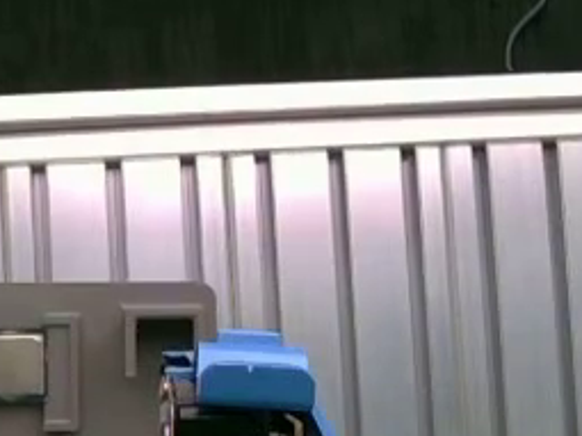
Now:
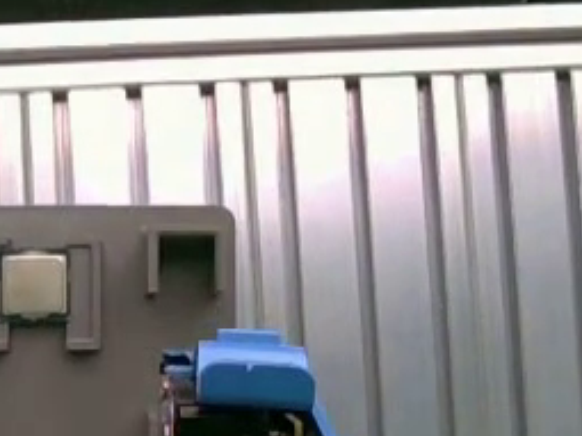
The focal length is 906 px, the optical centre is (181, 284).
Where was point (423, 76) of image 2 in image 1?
[407, 148]
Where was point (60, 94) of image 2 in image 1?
[38, 168]
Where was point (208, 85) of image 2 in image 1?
[189, 158]
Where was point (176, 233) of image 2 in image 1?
[155, 314]
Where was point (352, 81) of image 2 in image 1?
[335, 152]
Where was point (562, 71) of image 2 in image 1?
[549, 142]
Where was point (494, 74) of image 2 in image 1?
[479, 145]
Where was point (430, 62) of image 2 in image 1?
[414, 133]
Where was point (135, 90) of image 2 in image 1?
[115, 163]
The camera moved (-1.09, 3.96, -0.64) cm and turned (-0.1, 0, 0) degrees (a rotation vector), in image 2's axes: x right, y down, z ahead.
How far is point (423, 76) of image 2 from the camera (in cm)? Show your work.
Match in image 1: (407, 148)
Lens distortion: small
Without the rotation = (407, 148) rotated by (0.1, 0, 0) degrees = (407, 146)
Shift in y = 146 - 76 = 70 px
Pixels from centre = 146 - 284 = -138 px
Depth = (focal length * move down - pixels from centre * move ahead) / shift = (906 * 3.96 - (-138) * (-0.64)) / 70 = (3587.76 - 88.32) / 70 = 3499.44 / 70 = 50.0 cm
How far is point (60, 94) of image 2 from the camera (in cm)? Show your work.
Match in image 1: (38, 168)
Lens distortion: small
Without the rotation = (38, 168) rotated by (0.1, 0, 0) degrees = (38, 166)
Shift in y = 166 - 94 = 72 px
Pixels from centre = 166 - 284 = -118 px
Depth = (focal length * move down - pixels from centre * move ahead) / shift = (906 * 3.96 - (-118) * (-0.64)) / 72 = (3587.76 - 75.52) / 72 = 3512.24 / 72 = 48.8 cm
